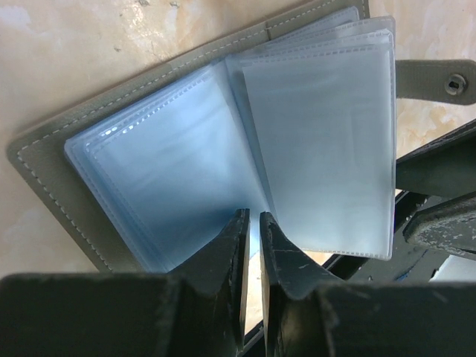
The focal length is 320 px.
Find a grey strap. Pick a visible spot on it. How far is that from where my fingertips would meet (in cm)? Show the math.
Where the fingertips would meet: pixel (252, 220), depth ≈ 14.9 cm
Grey strap: pixel (449, 81), depth ≈ 15.2 cm
Forward = object depth − fingertip depth = 15.2 − 14.9 = 0.3 cm
Right of the fingertips ≈ 9.4 cm
Down from the fingertips ≈ -6.6 cm
Total distance = √(forward² + right² + down²) = √(0.3² + 9.4² + (-6.6)²) = 11.5 cm
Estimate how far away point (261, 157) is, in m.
0.14
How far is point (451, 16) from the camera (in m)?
0.23
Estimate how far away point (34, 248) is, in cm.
10.7
